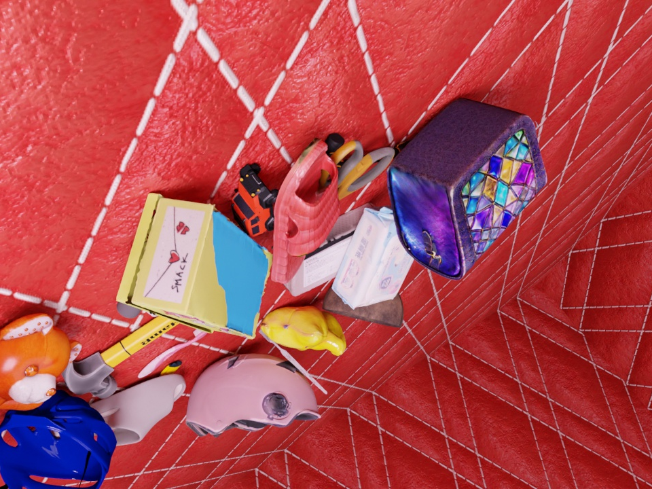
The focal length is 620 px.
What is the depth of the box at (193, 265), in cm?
72.1
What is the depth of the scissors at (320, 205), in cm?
83.0
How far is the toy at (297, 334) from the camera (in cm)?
120.5
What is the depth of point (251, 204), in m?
0.71
